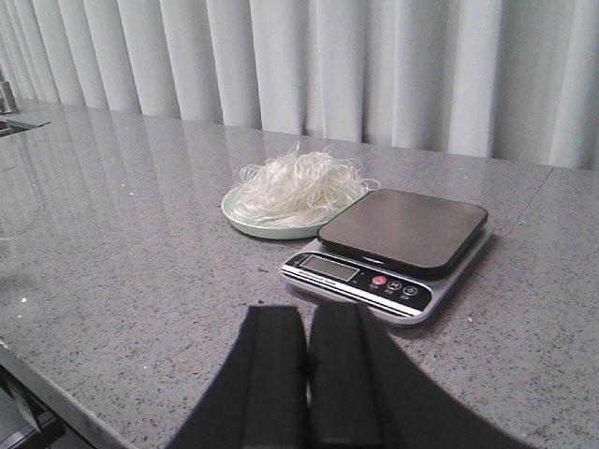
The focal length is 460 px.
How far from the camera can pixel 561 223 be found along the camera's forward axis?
52.0cm

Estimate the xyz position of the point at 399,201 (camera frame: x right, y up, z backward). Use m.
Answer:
(0.115, 0.014, -0.517)

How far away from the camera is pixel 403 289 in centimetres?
39.1

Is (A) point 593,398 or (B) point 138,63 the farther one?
(B) point 138,63

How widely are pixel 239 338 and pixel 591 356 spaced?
341 mm

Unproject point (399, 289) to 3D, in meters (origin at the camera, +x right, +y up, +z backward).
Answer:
(0.087, -0.064, -0.392)

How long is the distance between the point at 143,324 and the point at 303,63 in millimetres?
633

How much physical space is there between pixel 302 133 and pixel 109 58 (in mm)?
610

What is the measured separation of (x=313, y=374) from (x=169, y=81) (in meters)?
1.17

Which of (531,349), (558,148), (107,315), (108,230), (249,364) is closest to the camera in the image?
(249,364)

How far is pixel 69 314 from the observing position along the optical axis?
43.7 centimetres

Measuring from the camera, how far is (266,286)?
45.1 cm

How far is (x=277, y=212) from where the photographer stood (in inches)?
20.53

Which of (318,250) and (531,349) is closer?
(531,349)

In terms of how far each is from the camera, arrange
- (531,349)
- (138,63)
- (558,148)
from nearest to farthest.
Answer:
(531,349) → (558,148) → (138,63)

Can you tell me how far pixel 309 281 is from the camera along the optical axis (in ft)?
1.37

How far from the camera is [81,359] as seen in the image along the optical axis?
1.243 ft

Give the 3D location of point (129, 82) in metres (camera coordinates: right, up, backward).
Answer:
(-0.444, 0.348, -1.234)

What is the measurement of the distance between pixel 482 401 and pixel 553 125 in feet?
1.67

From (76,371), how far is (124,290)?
0.11 meters

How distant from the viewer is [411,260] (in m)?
0.41

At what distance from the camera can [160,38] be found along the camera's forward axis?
1106mm

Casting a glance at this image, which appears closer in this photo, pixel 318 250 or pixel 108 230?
pixel 318 250
